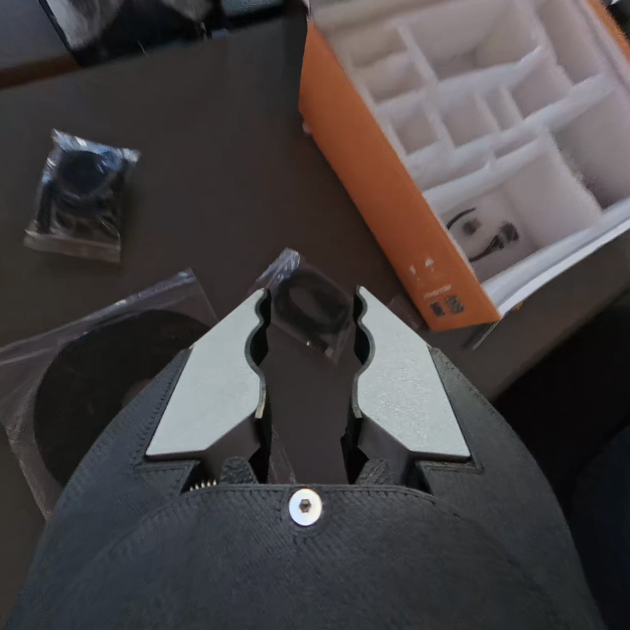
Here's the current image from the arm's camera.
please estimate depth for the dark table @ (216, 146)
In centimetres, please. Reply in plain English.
Along the camera's viewing axis, the dark table @ (216, 146) is 28.1 centimetres out.
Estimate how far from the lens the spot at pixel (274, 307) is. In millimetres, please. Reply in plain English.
From the viewpoint of this photo, the spot at pixel (274, 307) is 267 millimetres away.
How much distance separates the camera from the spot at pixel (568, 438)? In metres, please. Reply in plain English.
The range from the camera to the spot at pixel (568, 438) is 0.290 metres.
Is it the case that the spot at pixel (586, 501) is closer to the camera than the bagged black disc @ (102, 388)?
No.
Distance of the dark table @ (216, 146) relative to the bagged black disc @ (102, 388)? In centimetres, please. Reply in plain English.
The bagged black disc @ (102, 388) and the dark table @ (216, 146) sit about 25.0 centimetres from each other.
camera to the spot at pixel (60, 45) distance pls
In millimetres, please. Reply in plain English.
The spot at pixel (60, 45) is at a depth of 265 millimetres.
